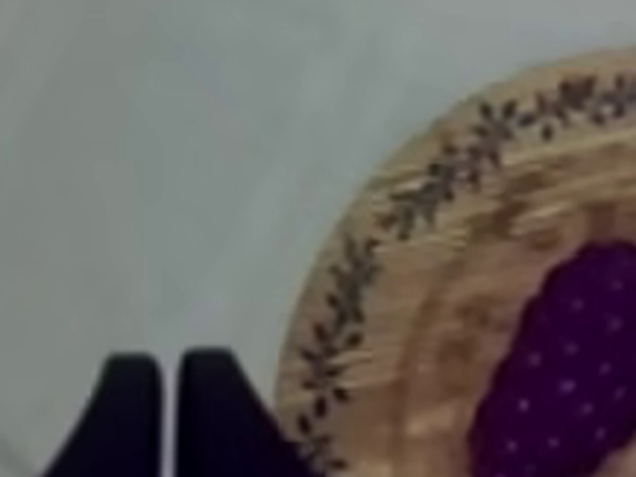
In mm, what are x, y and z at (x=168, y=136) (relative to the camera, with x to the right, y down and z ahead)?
(-75, -52, 567)

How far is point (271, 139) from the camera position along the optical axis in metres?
0.552

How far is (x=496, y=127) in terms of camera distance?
50.8 centimetres

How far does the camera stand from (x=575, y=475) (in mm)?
442

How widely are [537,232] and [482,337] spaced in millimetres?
52

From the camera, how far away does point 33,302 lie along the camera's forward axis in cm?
55.8

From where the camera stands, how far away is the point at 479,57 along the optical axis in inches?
21.02

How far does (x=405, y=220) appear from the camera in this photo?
0.508 m

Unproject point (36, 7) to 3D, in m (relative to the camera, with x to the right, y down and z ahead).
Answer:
(-0.157, -0.130, 0.615)

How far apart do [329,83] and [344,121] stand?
0.022 meters

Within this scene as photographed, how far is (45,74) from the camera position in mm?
599

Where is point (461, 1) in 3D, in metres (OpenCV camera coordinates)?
(0.072, -0.115, 0.546)

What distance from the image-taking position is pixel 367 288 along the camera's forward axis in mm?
504

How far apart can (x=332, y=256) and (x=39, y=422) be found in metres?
0.165

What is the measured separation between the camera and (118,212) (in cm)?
56.1

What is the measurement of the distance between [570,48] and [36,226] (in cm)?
28.1

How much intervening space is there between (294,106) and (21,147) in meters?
0.151
